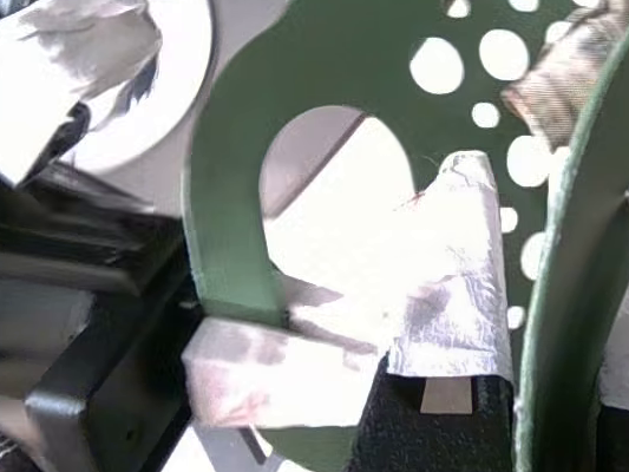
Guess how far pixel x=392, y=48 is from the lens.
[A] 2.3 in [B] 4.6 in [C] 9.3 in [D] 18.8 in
[C] 9.3 in
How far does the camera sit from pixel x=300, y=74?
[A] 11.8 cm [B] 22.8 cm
[B] 22.8 cm
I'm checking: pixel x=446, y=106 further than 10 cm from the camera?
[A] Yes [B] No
[A] Yes
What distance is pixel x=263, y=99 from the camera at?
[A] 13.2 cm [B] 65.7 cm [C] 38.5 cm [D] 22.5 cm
[D] 22.5 cm
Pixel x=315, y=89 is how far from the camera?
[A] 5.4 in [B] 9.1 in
[B] 9.1 in
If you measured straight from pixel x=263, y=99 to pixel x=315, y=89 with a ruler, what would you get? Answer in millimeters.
16 mm.
